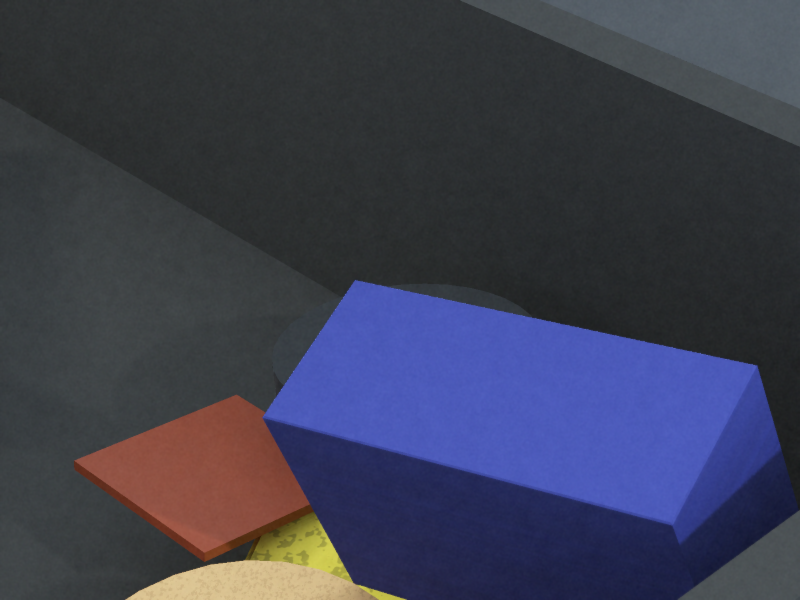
[INFO] the block near (x=524, y=454) observed depth: 39.9 centimetres
[INFO] 3D dist the block near (x=524, y=454) to the tile near (x=203, y=478): 13.5 centimetres
[INFO] farther from camera (the point at (x=322, y=346) vs the point at (x=82, y=461)): the point at (x=82, y=461)
[INFO] the point at (x=322, y=346) distance from the point at (x=291, y=574): 6.3 centimetres
